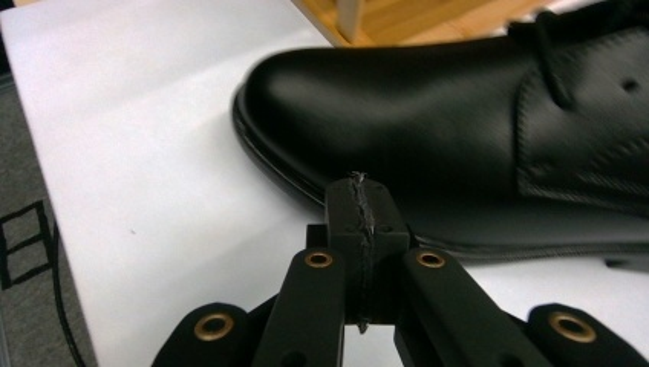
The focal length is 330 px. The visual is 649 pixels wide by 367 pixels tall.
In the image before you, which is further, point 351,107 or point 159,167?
point 159,167

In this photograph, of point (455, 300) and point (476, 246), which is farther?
point (476, 246)

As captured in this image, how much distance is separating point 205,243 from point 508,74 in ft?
0.539

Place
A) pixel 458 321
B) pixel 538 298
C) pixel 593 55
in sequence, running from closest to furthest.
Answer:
1. pixel 458 321
2. pixel 593 55
3. pixel 538 298

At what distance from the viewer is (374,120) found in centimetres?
14.3

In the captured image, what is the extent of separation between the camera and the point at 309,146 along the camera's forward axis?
0.151 m

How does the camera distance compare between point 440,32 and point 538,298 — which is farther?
point 440,32

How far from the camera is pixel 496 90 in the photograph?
13.4 centimetres

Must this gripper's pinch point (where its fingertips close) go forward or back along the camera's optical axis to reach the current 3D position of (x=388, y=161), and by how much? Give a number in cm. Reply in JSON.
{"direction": "forward", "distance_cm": 3.0}

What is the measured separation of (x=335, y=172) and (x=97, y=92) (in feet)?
0.596

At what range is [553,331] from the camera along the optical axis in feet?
0.181

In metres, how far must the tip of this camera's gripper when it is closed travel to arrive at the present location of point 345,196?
0.019

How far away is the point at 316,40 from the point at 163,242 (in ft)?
0.562

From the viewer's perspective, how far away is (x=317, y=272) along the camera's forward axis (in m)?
0.068

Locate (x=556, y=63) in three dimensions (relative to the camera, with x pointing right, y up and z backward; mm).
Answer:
(89, 46, -126)

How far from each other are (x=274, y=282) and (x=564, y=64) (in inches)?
6.20

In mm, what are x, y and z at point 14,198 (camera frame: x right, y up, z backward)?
(-874, -40, -930)

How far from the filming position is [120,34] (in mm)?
245

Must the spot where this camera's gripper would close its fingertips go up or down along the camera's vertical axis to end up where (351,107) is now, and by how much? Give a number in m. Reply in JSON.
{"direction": "up", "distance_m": 0.041}

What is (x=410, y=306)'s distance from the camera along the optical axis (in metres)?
0.069

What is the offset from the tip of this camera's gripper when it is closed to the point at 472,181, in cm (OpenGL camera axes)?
(5.2, 0.9, -2.5)

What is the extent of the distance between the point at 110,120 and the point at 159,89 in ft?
0.119

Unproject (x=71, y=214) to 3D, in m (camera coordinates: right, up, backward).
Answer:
(-0.141, -0.017, -0.183)

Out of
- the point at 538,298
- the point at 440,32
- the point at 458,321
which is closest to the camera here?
the point at 458,321

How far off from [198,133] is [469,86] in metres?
0.156

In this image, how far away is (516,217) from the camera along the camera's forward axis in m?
0.142

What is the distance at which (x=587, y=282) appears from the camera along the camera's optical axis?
0.566 feet
